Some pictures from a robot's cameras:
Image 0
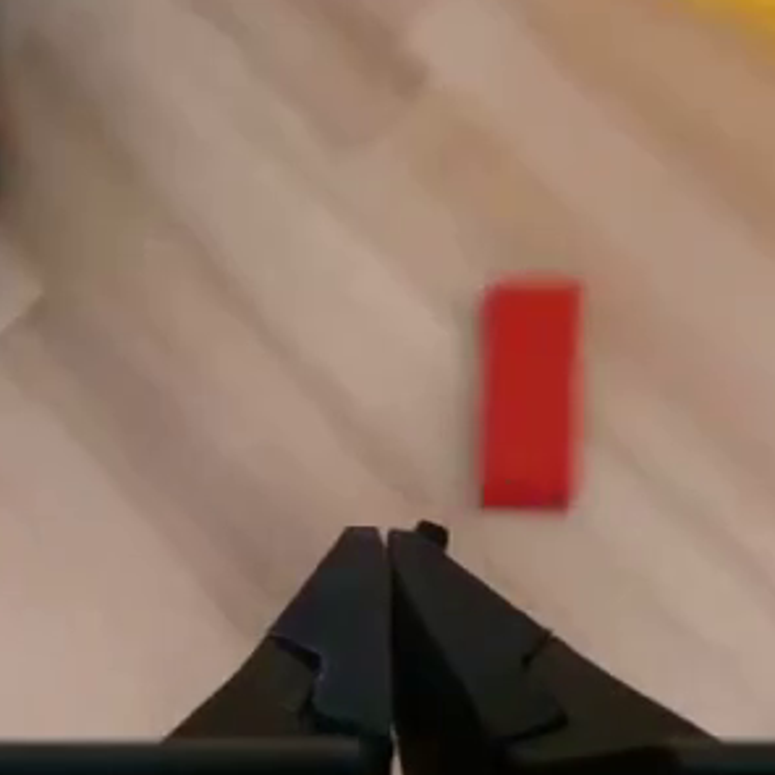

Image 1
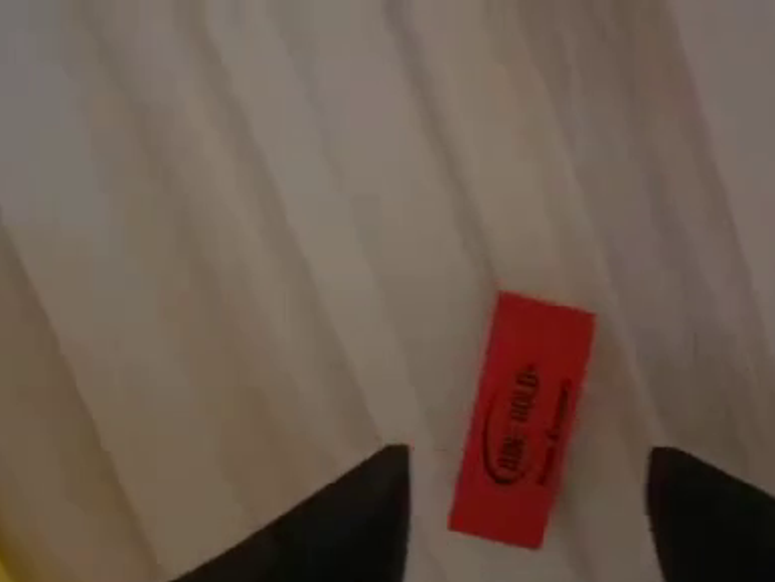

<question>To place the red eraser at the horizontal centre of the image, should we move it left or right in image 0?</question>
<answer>left</answer>
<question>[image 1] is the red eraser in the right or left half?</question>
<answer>right</answer>
